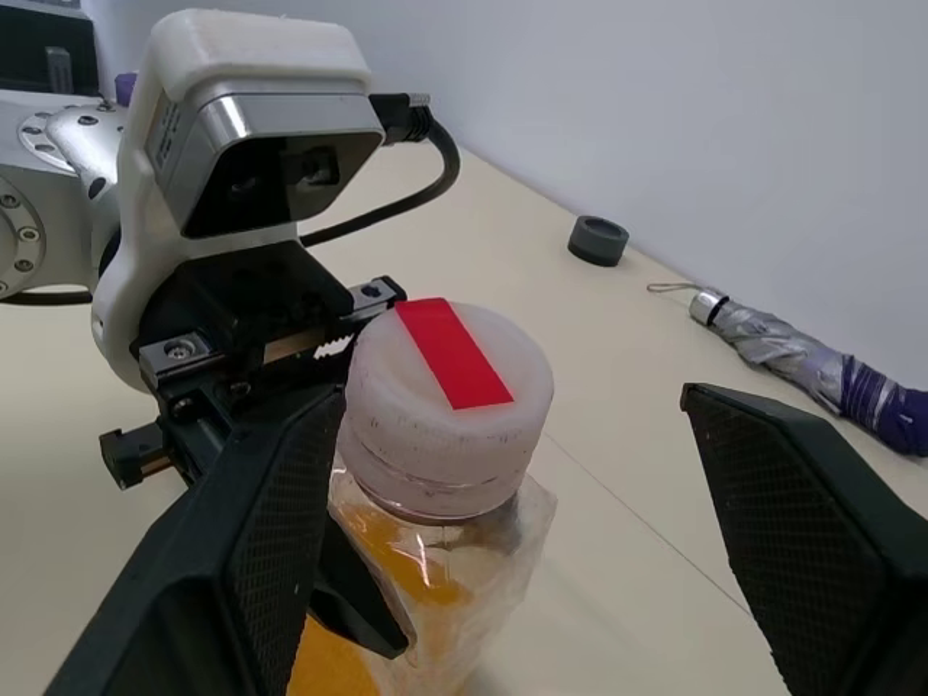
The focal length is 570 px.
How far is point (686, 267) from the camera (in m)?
0.69
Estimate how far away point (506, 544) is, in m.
0.12
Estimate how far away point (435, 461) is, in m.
0.10
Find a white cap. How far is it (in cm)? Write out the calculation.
Position in the image: (453, 448)
Edge pixels: (347, 388), (539, 432)
Apparent size = √((539 − 347)² + (432 − 388)²) = 197 px
Actual size ≈ 3.8 cm
Distance from the camera = focal length × actual size / apparent size = 570 × 3.8 / 197 = 11.0 cm
